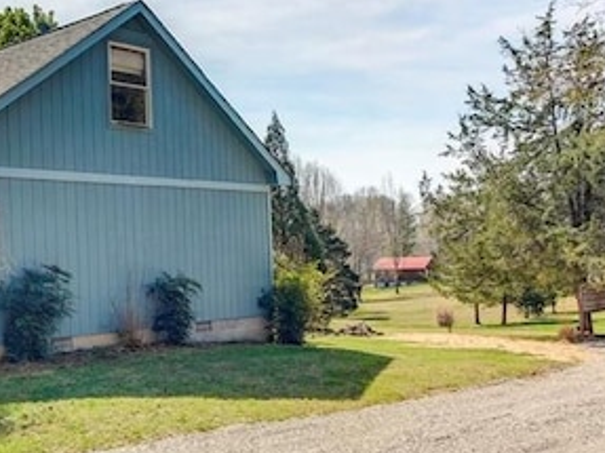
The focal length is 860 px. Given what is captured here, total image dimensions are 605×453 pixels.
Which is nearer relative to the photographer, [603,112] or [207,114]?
[603,112]

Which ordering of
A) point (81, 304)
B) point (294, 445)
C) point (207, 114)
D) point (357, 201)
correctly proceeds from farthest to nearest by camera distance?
point (357, 201) > point (207, 114) > point (81, 304) > point (294, 445)

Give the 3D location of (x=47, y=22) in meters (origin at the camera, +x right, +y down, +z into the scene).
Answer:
(-7.76, -6.22, 25.42)

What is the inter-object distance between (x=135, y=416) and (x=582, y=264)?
16744mm

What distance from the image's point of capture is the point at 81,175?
540 inches

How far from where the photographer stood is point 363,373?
12113 mm

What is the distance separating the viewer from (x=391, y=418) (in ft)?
30.8

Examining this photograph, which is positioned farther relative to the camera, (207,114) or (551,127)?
(551,127)

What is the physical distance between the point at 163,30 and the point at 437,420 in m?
8.73

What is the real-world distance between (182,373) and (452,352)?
5.52m

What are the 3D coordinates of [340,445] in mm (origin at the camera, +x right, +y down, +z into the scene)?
(329, 1962, 7933)

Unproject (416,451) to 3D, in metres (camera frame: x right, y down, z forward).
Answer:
(0.98, 1.96, 7.76)

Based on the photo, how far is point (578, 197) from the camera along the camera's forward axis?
24045mm

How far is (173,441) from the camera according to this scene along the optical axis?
8.01 metres

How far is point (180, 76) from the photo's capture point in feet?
50.7

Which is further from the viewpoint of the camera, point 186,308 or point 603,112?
point 186,308

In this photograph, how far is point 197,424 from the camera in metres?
8.71

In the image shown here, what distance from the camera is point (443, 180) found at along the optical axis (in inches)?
1065

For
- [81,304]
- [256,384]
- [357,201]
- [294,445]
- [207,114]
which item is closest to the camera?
[294,445]

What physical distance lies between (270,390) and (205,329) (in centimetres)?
504

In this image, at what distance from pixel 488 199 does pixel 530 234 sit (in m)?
1.75

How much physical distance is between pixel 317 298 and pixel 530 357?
4.13 meters

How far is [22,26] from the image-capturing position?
80.4 feet
